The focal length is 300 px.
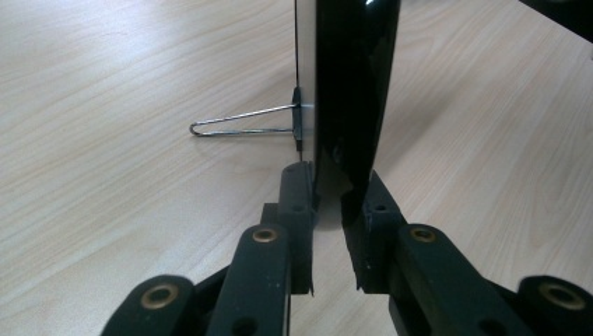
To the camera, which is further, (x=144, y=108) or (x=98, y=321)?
(x=144, y=108)

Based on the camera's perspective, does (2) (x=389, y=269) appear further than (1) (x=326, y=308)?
No

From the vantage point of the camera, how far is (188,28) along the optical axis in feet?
0.847

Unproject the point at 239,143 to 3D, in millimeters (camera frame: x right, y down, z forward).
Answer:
(-39, -17, 210)

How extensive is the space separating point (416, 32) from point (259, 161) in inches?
9.20

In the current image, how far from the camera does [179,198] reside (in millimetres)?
183

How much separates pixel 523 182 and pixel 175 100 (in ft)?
0.909

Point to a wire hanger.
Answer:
(241, 122)

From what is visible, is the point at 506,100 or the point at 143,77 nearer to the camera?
the point at 143,77

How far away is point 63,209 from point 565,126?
409mm

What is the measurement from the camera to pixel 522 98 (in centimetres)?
29.6

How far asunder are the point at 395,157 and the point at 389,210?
161 mm

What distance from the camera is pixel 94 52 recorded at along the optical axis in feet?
0.743

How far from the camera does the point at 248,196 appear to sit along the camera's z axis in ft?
0.630

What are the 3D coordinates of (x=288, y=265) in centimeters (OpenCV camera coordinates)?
(-0.2, 2.1, 6.7)

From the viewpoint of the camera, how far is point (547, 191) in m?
0.241

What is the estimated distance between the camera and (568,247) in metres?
0.218

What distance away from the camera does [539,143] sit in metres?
0.268
